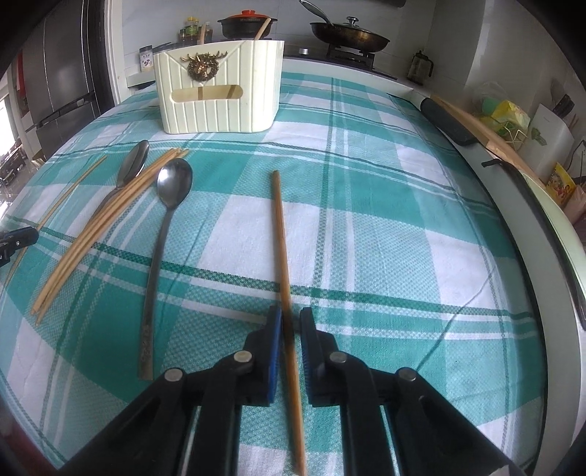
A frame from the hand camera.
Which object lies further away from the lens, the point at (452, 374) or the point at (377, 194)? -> point at (377, 194)
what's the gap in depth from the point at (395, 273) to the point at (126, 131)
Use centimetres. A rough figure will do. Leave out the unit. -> 12
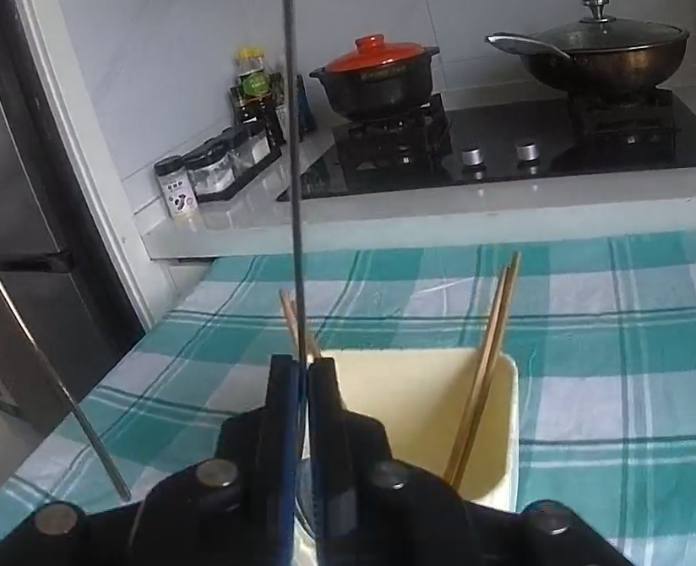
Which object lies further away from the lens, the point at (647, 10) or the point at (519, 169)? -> point at (647, 10)
